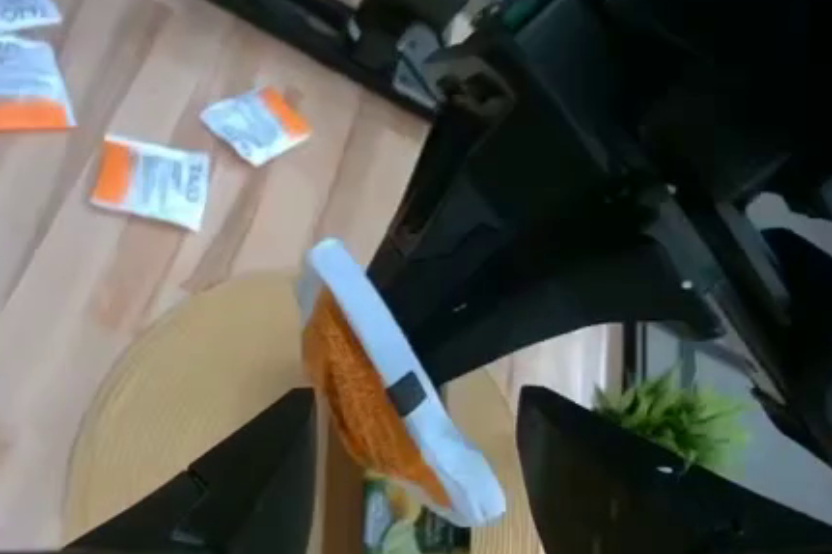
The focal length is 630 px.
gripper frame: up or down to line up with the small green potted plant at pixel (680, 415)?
Down

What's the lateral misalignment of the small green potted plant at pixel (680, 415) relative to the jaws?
Right: 22.0cm

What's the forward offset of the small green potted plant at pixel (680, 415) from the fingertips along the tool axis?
31.6cm

